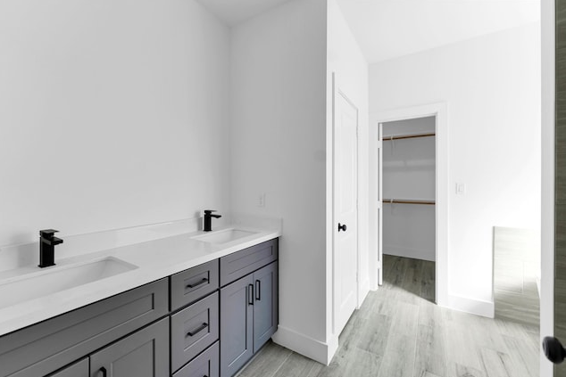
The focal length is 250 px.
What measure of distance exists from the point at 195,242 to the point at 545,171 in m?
1.64

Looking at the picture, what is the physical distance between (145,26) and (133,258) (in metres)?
1.47

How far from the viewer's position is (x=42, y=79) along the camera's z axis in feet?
4.04

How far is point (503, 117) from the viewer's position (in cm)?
233

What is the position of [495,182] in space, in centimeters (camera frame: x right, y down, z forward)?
(199, -6, 236)

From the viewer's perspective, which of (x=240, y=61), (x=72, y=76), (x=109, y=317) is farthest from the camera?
(x=240, y=61)

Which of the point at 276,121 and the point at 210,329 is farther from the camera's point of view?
the point at 276,121

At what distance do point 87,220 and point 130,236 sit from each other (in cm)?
25

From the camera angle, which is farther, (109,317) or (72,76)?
(72,76)

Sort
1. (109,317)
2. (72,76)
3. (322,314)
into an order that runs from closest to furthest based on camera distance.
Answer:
1. (109,317)
2. (72,76)
3. (322,314)

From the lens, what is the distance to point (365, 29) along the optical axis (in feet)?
7.60

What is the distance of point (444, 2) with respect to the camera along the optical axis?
1.98 metres

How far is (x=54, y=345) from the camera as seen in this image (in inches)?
32.6

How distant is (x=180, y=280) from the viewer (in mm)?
1236

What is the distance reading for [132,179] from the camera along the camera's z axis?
1599mm

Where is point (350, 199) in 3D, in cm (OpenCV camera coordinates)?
(63, 10, 235)

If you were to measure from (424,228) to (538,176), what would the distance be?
1.98 meters

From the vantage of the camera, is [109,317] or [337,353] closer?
[109,317]

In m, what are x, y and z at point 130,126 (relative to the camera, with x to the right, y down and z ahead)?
(-0.95, -0.39, 1.59)

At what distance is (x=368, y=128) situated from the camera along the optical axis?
2.99 meters

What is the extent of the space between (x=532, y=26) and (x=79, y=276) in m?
3.82

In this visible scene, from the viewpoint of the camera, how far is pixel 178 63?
6.08ft

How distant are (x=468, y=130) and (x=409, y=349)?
81.5 inches
